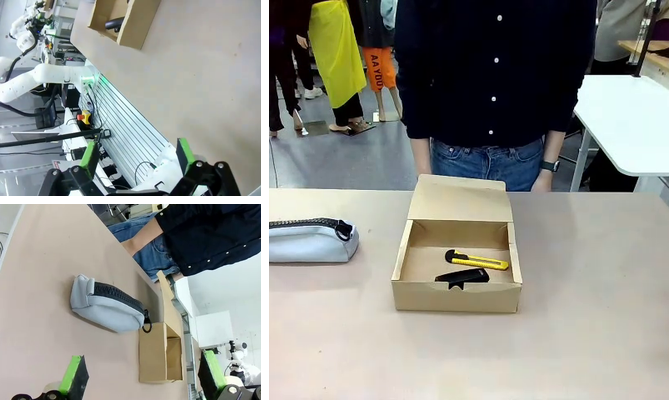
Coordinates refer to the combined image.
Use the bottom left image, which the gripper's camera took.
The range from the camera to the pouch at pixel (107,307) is 406 mm.
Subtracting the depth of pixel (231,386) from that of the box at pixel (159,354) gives 525 mm.
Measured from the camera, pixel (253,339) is 3032 mm away.
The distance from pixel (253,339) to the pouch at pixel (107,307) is 3409 mm.
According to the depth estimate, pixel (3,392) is 232 mm from the camera.
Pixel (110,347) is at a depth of 502 mm.
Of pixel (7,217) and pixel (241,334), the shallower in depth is pixel (7,217).
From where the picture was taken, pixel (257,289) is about 3131 mm away.
